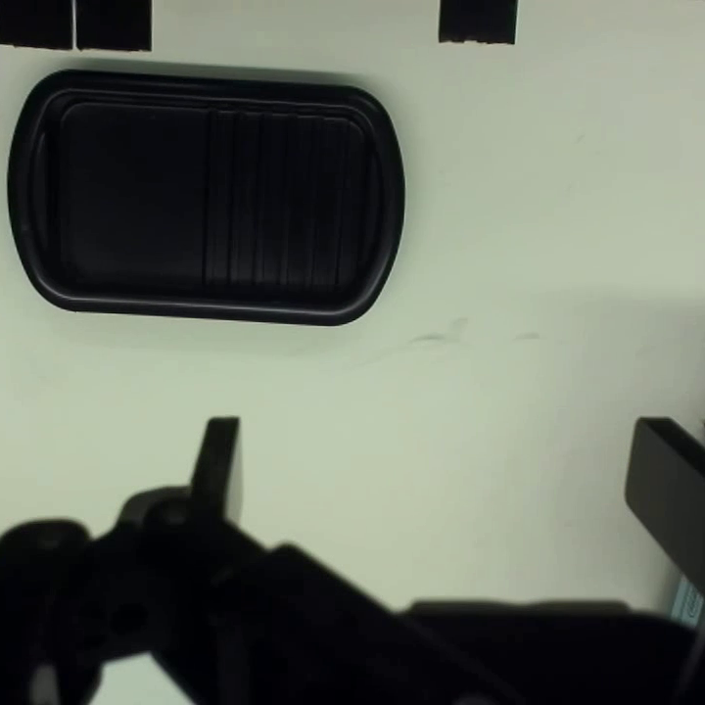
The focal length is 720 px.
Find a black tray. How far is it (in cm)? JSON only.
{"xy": [205, 195], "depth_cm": 49.0}
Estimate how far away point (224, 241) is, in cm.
49.6
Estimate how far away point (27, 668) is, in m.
0.084
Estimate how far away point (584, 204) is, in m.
0.492
